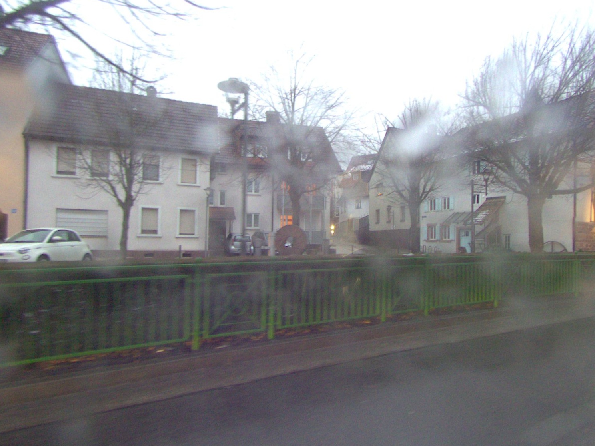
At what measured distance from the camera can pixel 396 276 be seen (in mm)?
6470

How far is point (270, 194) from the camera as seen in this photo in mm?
32331

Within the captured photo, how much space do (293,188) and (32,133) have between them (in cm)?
1368

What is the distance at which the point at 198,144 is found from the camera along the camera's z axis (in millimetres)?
23181

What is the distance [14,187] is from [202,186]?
30.8 ft

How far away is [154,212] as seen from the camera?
73.3 feet

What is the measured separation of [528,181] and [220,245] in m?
21.6

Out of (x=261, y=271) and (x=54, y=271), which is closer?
(x=54, y=271)

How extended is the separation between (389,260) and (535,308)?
3595 millimetres

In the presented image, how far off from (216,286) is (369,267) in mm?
2538

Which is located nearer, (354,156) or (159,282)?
(159,282)

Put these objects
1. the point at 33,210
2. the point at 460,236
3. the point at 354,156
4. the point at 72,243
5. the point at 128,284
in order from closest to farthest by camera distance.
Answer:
1. the point at 128,284
2. the point at 72,243
3. the point at 354,156
4. the point at 33,210
5. the point at 460,236

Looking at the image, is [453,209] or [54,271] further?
[453,209]

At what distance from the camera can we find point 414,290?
6.64 meters

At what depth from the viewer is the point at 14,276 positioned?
365 cm

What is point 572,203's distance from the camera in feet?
74.9

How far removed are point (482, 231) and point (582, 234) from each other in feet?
17.9

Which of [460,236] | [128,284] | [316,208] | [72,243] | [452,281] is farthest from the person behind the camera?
[316,208]

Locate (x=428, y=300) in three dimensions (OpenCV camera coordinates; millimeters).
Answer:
(2247, 1285, 6801)

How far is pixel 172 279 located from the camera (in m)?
4.46

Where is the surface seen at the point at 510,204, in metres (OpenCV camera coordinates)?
(14.01, -1.20, 26.36)

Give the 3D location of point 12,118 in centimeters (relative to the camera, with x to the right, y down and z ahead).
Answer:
(-1418, -498, 1918)

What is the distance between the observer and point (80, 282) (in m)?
3.94
